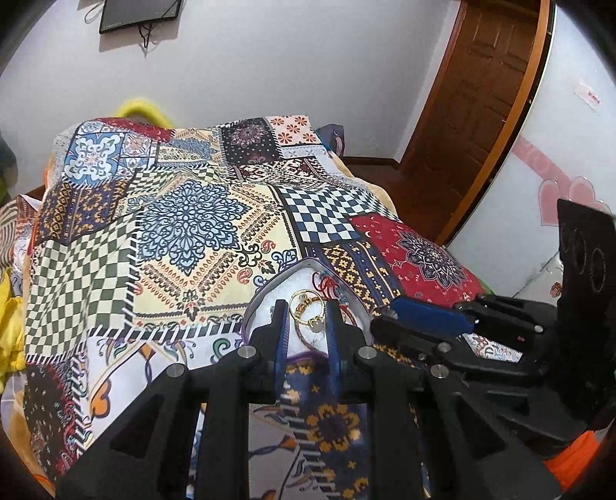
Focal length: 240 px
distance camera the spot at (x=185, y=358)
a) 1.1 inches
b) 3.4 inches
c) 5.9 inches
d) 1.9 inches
c
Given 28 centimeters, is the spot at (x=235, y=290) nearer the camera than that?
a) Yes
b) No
a
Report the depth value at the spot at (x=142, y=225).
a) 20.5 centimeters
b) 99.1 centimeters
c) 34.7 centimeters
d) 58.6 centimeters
a
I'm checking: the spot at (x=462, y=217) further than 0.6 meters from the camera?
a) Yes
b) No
a
